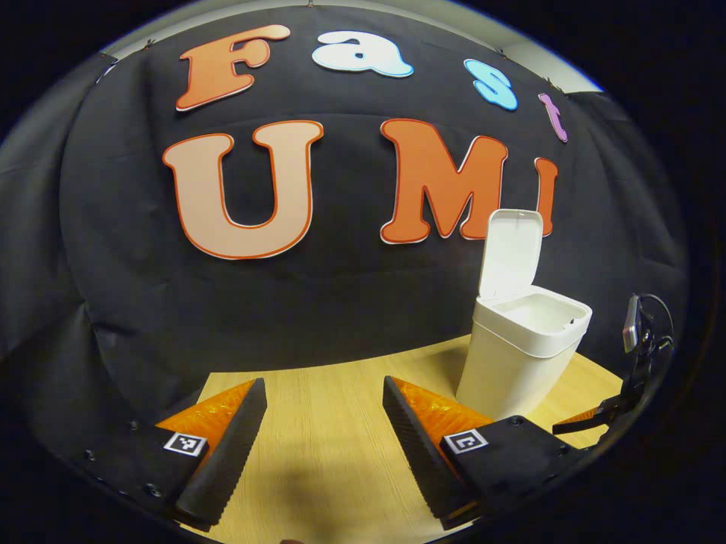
distance pixel (127, 249) and pixel (314, 434)
A. 68 mm
B. 144 mm
C. 306 mm
D. 651 mm
Answer: D. 651 mm
Please tell me whether pixel (364, 420) or pixel (382, 334) is farther from the camera.
A. pixel (382, 334)
B. pixel (364, 420)
Answer: A. pixel (382, 334)
Need depth of pixel (203, 173) from the camera.
A. 754 mm
B. 378 mm
C. 268 mm
D. 534 mm
Answer: B. 378 mm
